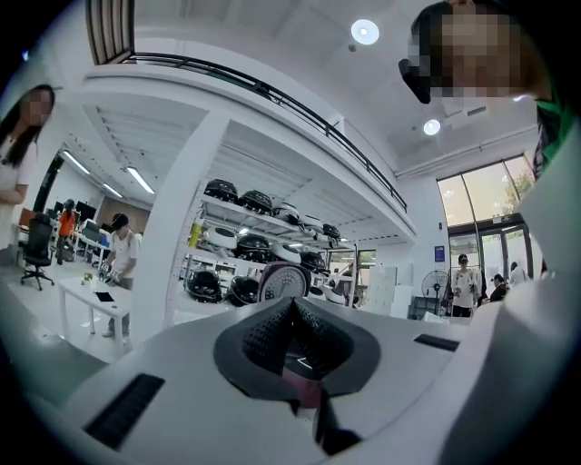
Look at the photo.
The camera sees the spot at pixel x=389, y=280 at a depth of 368 centimeters.
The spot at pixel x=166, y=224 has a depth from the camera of 74 centimeters.
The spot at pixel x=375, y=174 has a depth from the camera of 288 centimeters.
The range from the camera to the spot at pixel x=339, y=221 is 383 centimeters.
